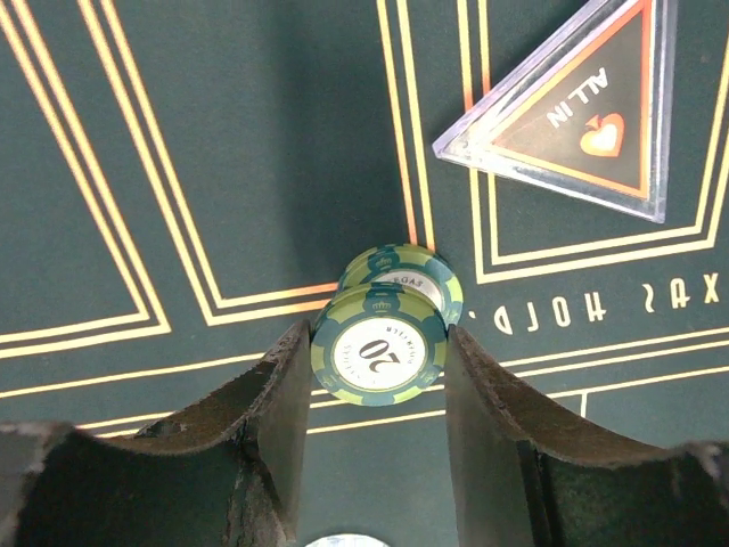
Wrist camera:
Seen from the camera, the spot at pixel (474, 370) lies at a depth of 4.2 in.
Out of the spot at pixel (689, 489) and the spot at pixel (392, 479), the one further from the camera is the spot at pixel (392, 479).
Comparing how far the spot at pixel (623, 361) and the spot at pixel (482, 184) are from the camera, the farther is the spot at pixel (623, 361).
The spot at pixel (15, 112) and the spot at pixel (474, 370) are 5.4 in apart.
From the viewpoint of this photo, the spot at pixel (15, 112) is 5.3 in away.
